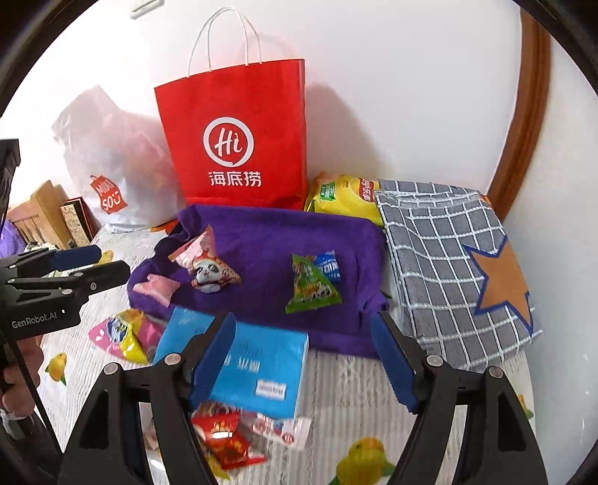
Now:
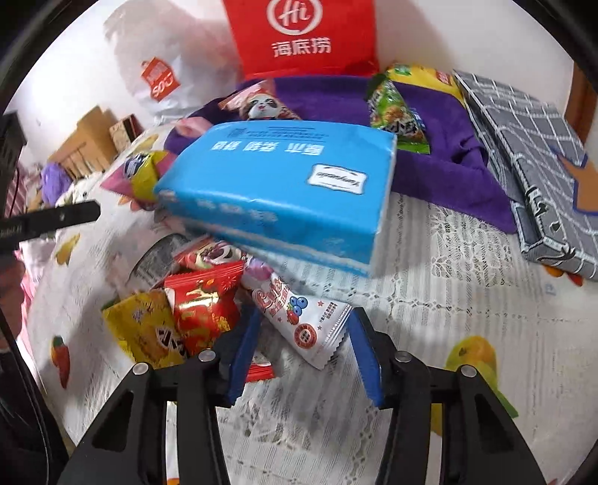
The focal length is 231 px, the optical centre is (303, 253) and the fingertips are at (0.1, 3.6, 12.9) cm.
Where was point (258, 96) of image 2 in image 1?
[202, 262]
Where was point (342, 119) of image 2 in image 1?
[273, 271]
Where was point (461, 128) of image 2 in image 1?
[369, 280]
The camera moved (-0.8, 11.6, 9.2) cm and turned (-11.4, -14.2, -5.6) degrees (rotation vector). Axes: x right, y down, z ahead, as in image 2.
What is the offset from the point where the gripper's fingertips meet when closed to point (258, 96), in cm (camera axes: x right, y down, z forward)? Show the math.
Match in image 1: (202, 262)
Lens distortion: too large to triangulate
Estimated depth: about 20.7 cm
Right of the camera: about -5.0 cm
Down from the camera: about -17.3 cm
From the fingertips = (right, down, depth) - fingertips = (-5.0, -17.3, 20.7) - (0.1, 3.6, 12.9) = (-5.1, -20.9, 7.8) cm
Would closing now pinch that exact spot? no
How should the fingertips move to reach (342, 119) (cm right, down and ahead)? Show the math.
Match in image 1: (273, 271)
Lens distortion: too large to triangulate
Estimated depth: about 24.1 cm
Right of the camera: about 4.7 cm
Down from the camera: about -16.3 cm
From the fingertips = (right, down, depth) - fingertips = (4.7, -16.3, 24.1) - (0.1, 3.6, 12.9) = (4.6, -19.9, 11.2) cm
Would closing now pinch that exact spot? no
